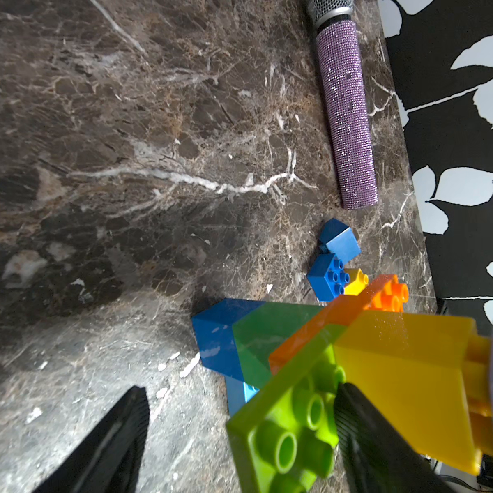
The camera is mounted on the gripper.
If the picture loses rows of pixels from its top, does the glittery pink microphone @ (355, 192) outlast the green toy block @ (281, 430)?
No.
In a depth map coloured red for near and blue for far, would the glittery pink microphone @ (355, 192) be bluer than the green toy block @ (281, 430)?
Yes.
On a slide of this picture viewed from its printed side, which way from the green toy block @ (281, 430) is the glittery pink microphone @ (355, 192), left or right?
Right.
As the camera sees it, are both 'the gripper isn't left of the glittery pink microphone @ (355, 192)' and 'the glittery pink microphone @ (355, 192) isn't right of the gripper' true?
No.
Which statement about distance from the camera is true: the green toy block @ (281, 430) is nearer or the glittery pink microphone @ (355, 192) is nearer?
The green toy block is nearer.
